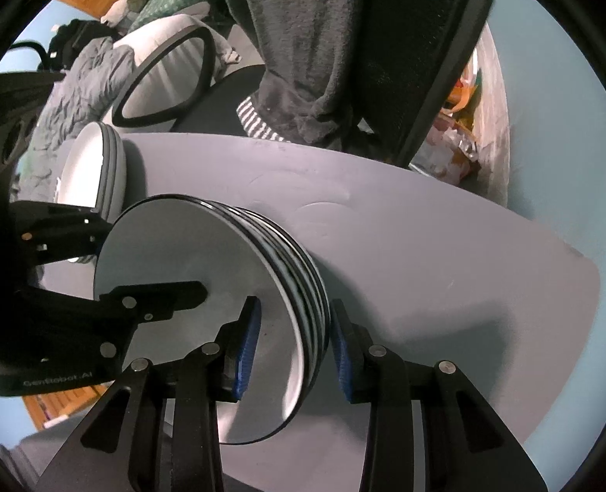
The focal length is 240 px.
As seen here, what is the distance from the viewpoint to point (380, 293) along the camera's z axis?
0.511 ft

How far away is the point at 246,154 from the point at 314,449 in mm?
276

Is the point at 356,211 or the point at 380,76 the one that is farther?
the point at 380,76

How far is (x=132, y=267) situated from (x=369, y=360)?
0.132m

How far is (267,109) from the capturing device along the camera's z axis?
1.254 ft

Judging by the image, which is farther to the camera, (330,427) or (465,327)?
(330,427)

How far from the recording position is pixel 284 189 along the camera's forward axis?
0.170 m

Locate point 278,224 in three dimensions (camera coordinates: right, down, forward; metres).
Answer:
(-0.017, -0.016, 0.172)

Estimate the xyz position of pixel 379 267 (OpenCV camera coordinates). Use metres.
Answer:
(0.051, 0.014, 0.155)

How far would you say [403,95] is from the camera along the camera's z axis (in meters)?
0.154

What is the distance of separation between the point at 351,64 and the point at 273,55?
17.2 centimetres

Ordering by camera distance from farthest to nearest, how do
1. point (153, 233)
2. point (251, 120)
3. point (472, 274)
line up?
1. point (251, 120)
2. point (472, 274)
3. point (153, 233)

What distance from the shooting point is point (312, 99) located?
1.049ft

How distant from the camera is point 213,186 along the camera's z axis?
0.186m

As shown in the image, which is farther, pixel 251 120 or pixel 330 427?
pixel 251 120

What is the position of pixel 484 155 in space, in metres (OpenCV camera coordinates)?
(0.465, -0.230, 0.447)

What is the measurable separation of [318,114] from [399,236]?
10.21 inches

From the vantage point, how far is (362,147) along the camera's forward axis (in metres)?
0.363

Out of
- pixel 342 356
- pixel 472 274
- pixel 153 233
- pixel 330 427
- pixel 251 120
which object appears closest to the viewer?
pixel 342 356

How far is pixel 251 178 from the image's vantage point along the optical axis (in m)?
0.177

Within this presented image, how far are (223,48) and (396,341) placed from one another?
1357mm

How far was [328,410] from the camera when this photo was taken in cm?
16.3

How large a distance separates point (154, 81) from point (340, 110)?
853mm
